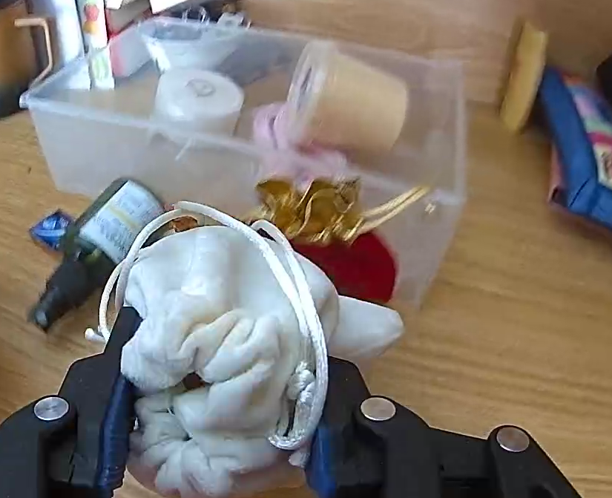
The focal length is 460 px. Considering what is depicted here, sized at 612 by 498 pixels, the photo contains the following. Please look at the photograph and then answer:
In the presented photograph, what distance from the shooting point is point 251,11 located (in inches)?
16.47

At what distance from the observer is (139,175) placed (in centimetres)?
24.3

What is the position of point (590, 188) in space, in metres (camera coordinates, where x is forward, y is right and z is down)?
(0.258, 0.190, -0.033)

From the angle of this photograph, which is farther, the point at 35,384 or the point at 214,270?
the point at 35,384

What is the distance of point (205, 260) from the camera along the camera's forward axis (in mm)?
99

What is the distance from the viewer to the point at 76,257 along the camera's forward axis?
199 millimetres

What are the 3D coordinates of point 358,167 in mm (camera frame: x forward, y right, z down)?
(284, 34, -50)

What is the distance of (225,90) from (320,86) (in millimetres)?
107

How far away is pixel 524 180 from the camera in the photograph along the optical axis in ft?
1.132

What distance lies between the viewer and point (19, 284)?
0.222 metres

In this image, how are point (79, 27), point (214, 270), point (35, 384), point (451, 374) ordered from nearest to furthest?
point (214, 270) < point (35, 384) < point (451, 374) < point (79, 27)

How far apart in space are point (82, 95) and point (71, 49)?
12.8 centimetres

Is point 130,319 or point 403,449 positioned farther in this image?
point 130,319

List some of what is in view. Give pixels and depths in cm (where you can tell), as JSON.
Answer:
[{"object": "loose cord", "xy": [291, 266]}, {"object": "white drawstring pouch", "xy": [225, 348], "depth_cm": 8.6}, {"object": "green spray bottle", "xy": [99, 237], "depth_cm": 20.2}]

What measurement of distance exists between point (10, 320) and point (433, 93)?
1.023ft

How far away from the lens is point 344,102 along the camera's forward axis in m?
0.255

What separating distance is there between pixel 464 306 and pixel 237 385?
0.195 meters

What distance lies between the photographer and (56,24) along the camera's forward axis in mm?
338
